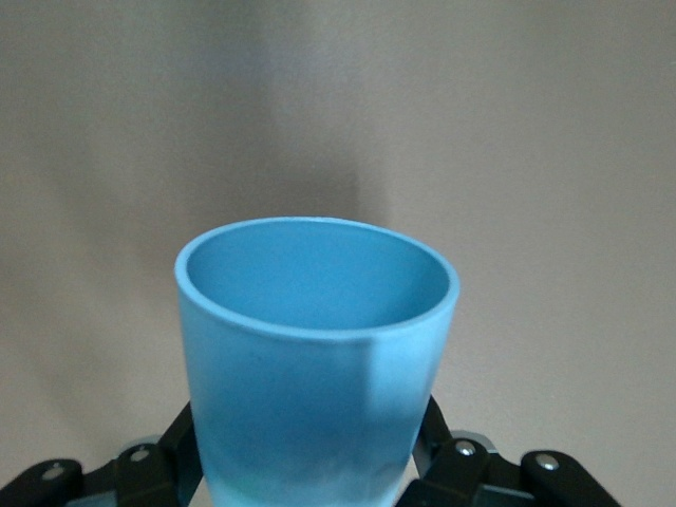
[request] So how far away from us is the surface at column 275, row 314 in this picture (inches)? Roughly is fine.
[reply] 6
[request] So how far away from us is the surface at column 655, row 483 in this picture (inches)? Roughly is fine.
[reply] 9
[request] So how far away from us is the surface at column 76, row 485 in this picture (inches)? Roughly is fine.
[reply] 4
[request] So how far away from us is the surface at column 575, row 249 in this picture (inches)? Roughly is fine.
[reply] 8
